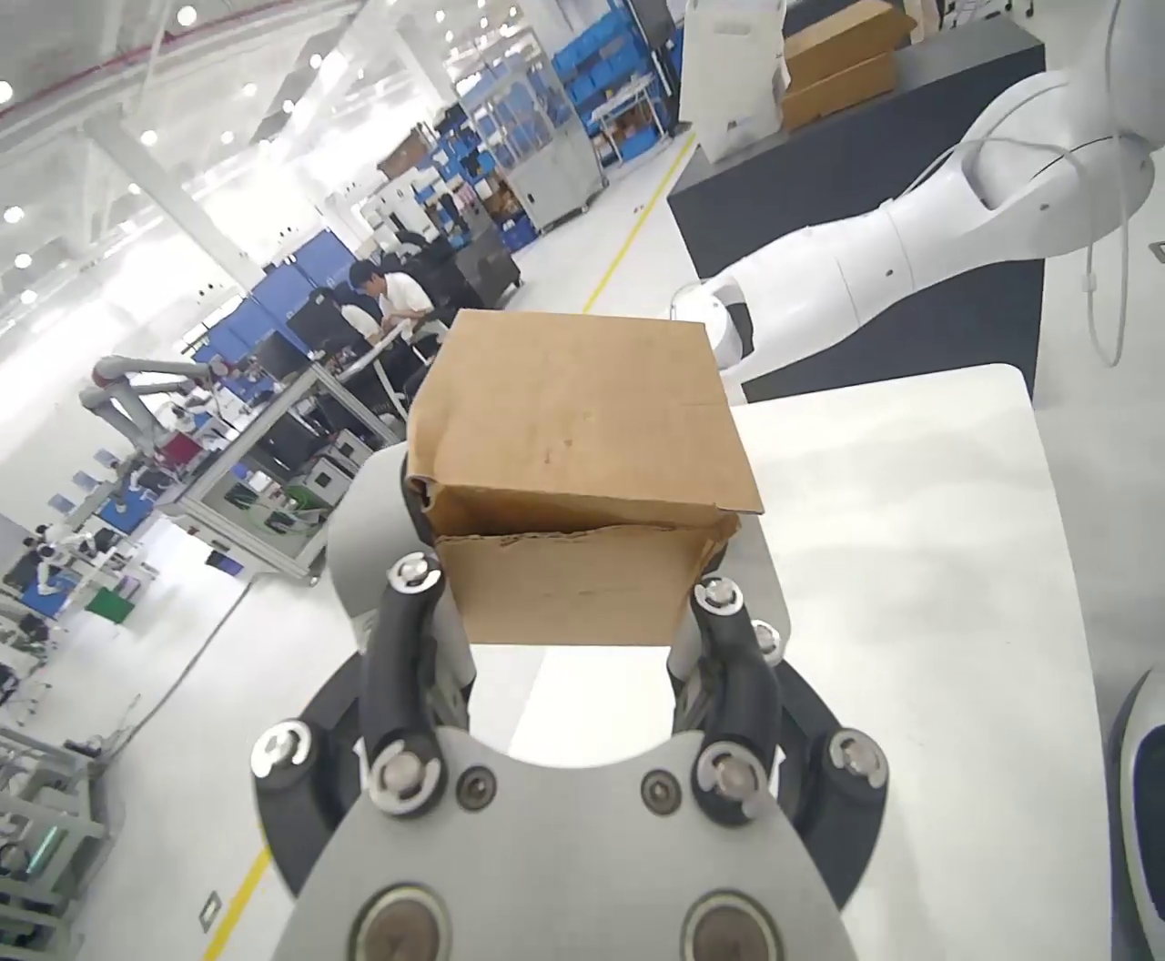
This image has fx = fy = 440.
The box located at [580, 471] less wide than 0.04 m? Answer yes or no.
no

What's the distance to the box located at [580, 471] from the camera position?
The camera is 99 mm from the box located at [580, 471].

